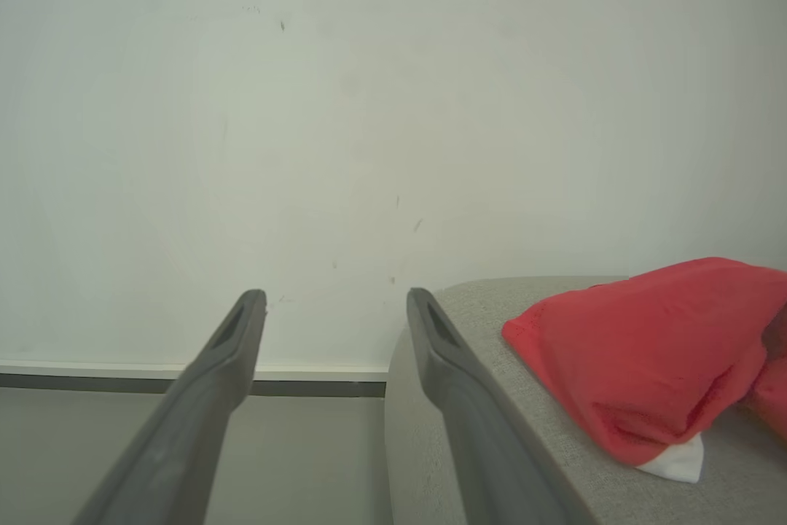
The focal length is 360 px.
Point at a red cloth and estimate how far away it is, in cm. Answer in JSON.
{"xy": [642, 348], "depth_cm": 19.2}
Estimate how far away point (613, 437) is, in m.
0.19
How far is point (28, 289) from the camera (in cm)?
56.9
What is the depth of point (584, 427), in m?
0.21
